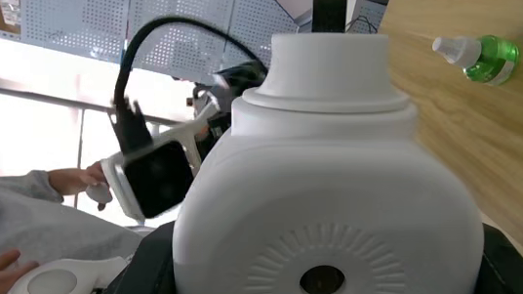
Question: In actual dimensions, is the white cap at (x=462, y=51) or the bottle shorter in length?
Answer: The white cap.

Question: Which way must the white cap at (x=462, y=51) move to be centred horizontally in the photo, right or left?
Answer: Left.

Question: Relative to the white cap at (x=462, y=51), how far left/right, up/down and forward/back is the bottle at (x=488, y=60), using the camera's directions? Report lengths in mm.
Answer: 29 millimeters right / 7 millimeters down / 4 millimeters forward.

